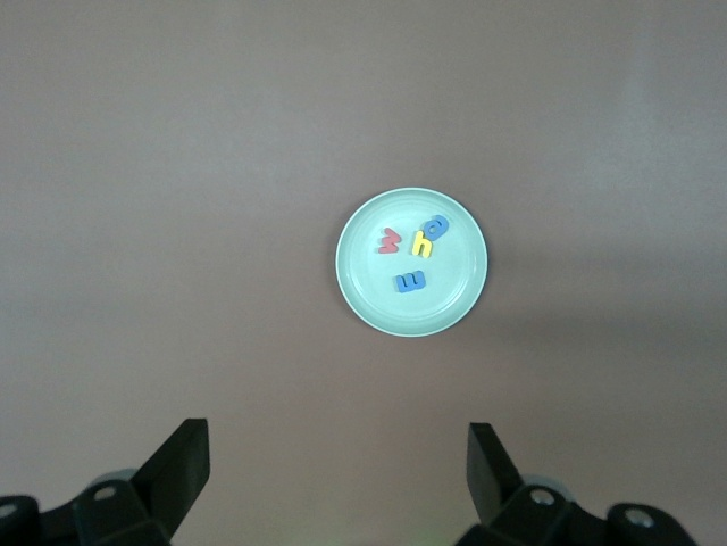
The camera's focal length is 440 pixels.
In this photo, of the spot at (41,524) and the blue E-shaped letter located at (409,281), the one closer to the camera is the spot at (41,524).
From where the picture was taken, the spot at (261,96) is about 58.4 cm away.
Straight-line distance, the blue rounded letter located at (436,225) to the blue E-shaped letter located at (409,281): 8.4 cm.
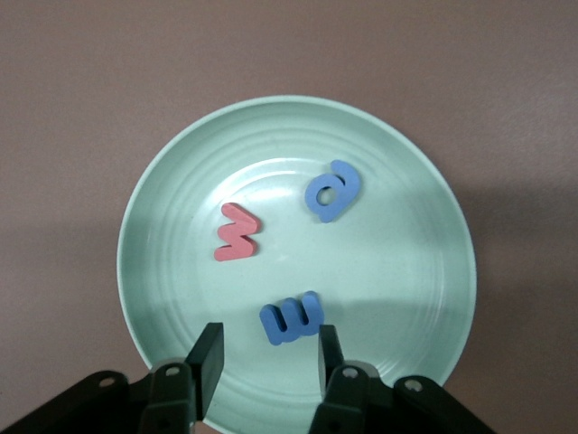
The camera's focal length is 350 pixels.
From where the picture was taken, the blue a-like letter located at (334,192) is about 20.1 cm away.
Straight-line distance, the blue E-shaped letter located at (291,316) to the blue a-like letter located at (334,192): 7.9 cm.
